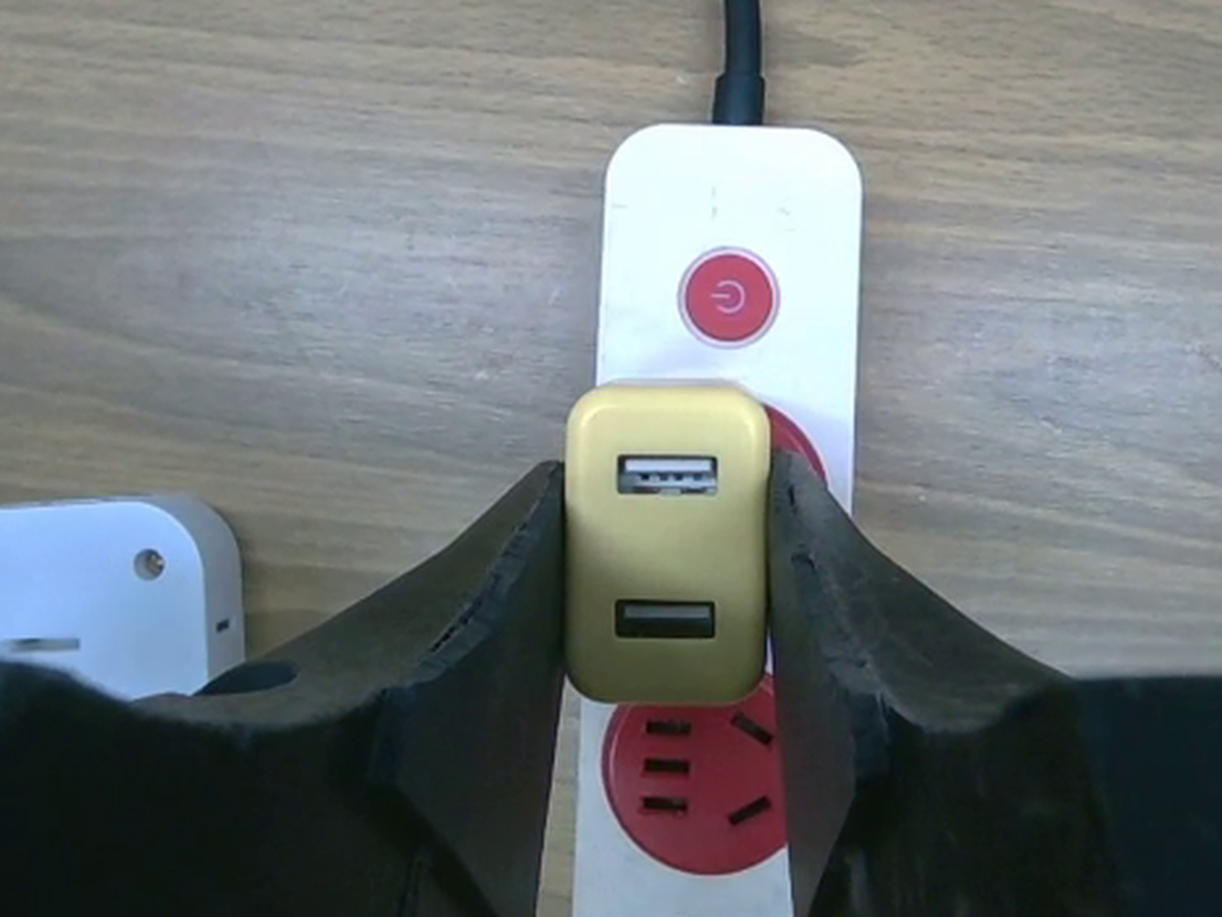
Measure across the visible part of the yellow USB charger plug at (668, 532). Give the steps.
Real span ≈ 3.9 cm
Edges: (668, 387), (668, 702)
Apparent span = 702 − 387 = 315 px
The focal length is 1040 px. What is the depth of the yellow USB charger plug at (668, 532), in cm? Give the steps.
Distance from the camera = focal length × real span / apparent span = 1040 × 3.9 / 315 = 12.9 cm
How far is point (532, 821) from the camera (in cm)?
10.7
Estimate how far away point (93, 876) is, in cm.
3.9
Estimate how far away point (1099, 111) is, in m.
0.210
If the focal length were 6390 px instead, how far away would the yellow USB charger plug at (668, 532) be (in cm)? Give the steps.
Distance from the camera = focal length × real span / apparent span = 6390 × 3.9 / 315 = 79.1 cm
